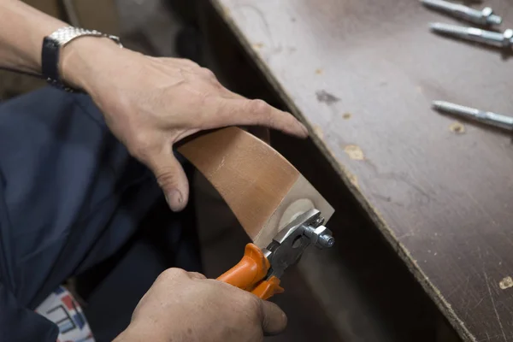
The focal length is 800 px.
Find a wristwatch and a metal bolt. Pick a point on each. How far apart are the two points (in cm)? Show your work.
Wristwatch: pixel (56, 49), depth ≈ 63.1 cm
Metal bolt: pixel (320, 236), depth ≈ 54.0 cm
Offset across the image ≈ 24.5 cm
Depth offset = 63.1 - 54.0 = 9.1 cm
Straight-line distance = sqrt(offset across the image^2 + depth offset^2) = sqrt(24.5^2 + 9.1^2) = 26.1 cm
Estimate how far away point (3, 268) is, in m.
0.60
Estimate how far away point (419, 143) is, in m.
0.62
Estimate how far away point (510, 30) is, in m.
0.68
